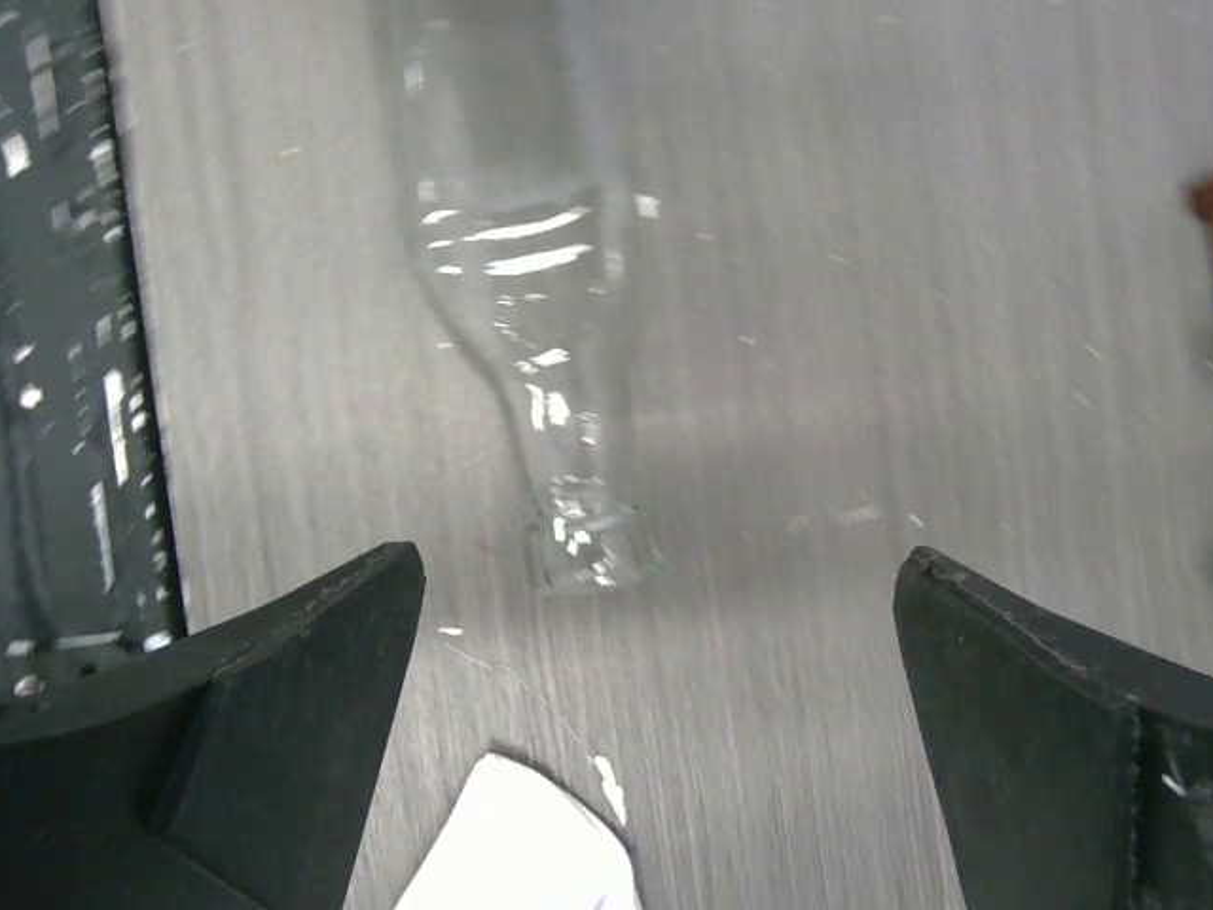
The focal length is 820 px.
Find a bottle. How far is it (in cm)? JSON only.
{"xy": [524, 200], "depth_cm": 32.0}
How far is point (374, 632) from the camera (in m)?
0.129
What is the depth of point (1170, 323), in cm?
35.3
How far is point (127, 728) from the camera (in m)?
0.071
